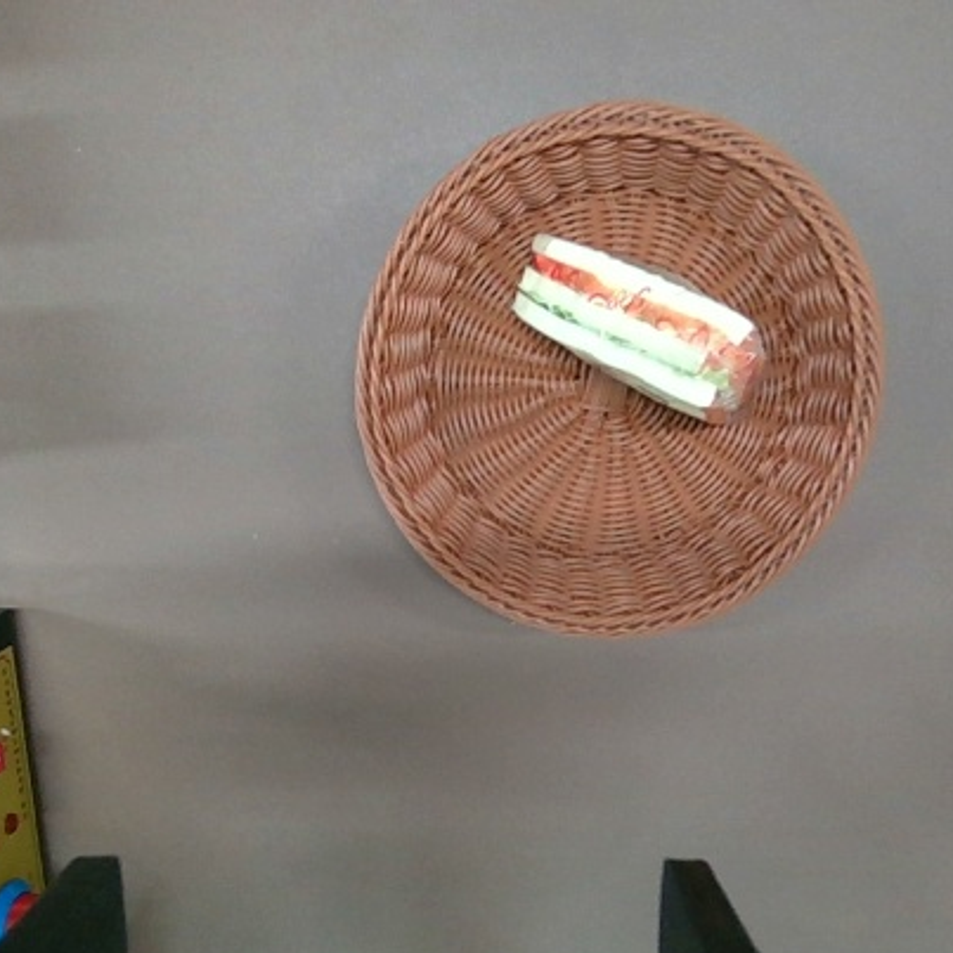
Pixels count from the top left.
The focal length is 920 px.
Operator: How wide must the gripper open to fit around the sandwich at x=642, y=320 (cm)? Roughly is fine. Just the number.
Robot: 5
Operator: checking depth order, the sandwich at x=642, y=320 or the basket at x=509, y=471 nearer the camera?
Robot: sandwich
Operator: What is the direct line distance between the basket at x=509, y=471 and the sandwich at x=642, y=320 (cm)? Roughly is fine. Just the number.
Robot: 14
Operator: Ignore everything else; how wide is the basket at x=509, y=471 (cm)? Roughly is fine. Just the number.
Robot: 29
